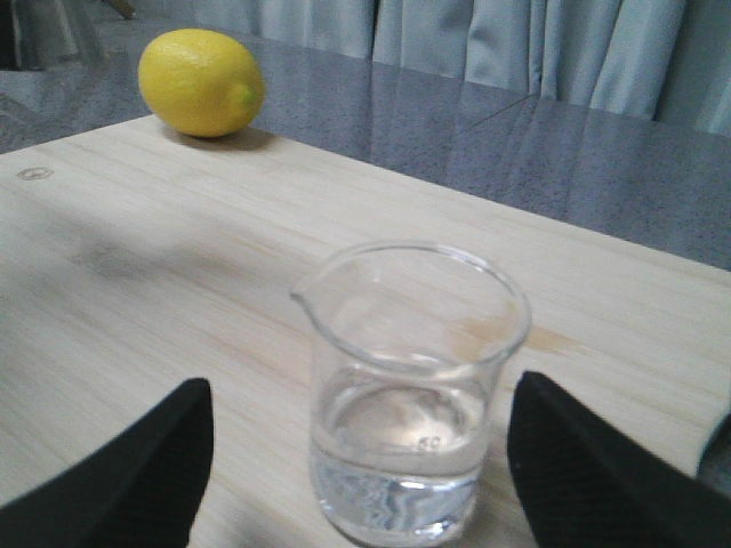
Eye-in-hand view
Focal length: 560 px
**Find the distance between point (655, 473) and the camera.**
~7.7 cm

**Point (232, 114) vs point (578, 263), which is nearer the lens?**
Point (578, 263)

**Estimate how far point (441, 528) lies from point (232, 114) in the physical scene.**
~27.2 cm

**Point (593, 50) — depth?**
~55.0 cm

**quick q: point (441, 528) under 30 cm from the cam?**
Yes

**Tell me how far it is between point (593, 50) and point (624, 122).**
~8.4 cm

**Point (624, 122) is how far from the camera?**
~52.1 cm

